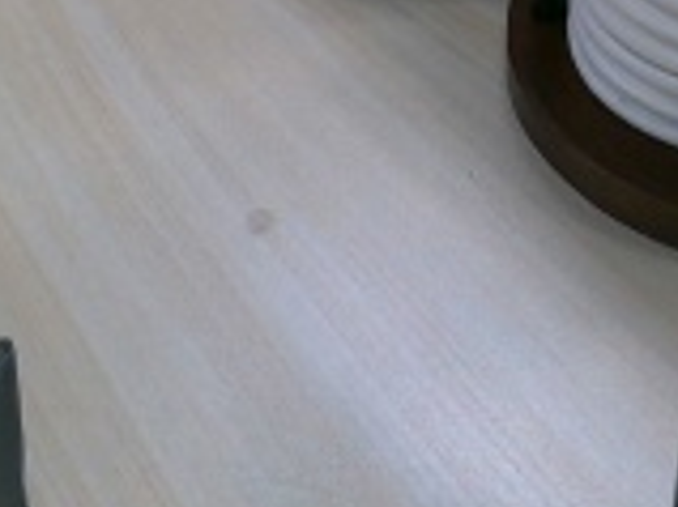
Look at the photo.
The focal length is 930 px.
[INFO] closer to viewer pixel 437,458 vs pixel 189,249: Pixel 437,458
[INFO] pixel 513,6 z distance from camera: 20.0 centimeters
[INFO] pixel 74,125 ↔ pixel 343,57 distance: 6.4 centimeters
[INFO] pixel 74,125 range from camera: 21.5 centimeters
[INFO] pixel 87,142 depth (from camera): 21.2 centimeters
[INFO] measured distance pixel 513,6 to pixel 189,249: 8.4 centimeters
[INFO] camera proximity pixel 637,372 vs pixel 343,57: Pixel 637,372
